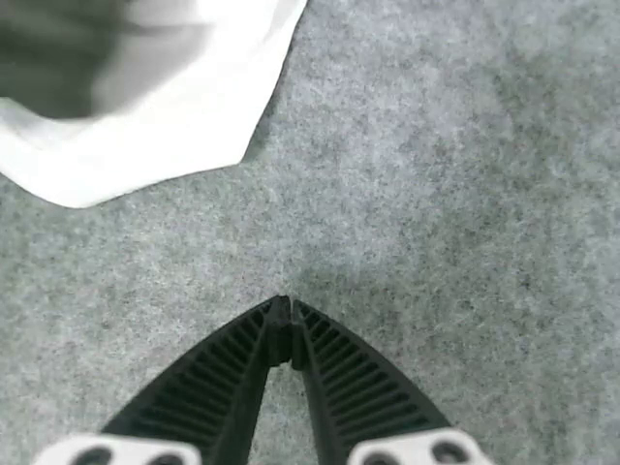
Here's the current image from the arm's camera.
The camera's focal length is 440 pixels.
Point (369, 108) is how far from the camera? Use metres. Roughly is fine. 0.15 metres
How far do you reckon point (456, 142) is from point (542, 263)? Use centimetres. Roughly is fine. 5 centimetres
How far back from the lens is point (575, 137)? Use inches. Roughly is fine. 6 inches
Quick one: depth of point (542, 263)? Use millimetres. 144 millimetres
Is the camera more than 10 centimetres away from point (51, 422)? yes
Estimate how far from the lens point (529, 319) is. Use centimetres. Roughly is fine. 14 centimetres
